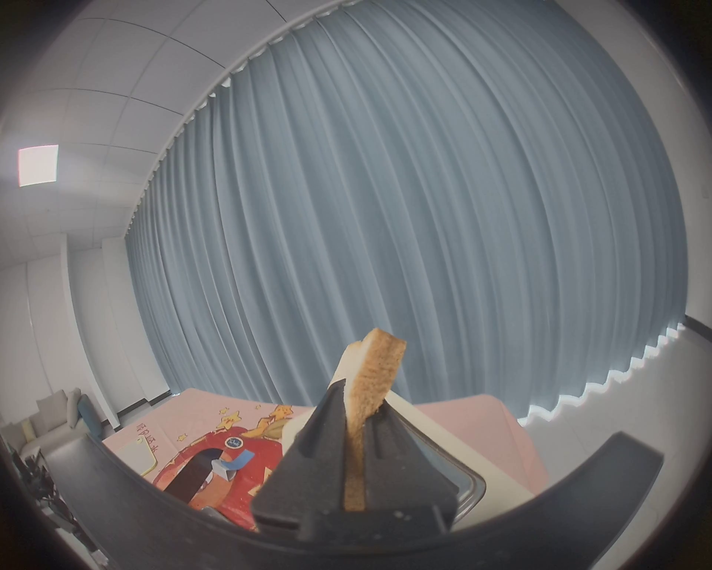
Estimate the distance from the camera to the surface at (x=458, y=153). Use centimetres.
63.7
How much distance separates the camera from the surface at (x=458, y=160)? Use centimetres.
64.4
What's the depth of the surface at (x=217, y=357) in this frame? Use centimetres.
134.2
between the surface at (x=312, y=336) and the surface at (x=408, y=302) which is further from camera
surface at (x=312, y=336)
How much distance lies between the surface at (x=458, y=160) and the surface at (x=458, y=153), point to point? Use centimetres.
3.2
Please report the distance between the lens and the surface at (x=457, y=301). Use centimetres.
76.8
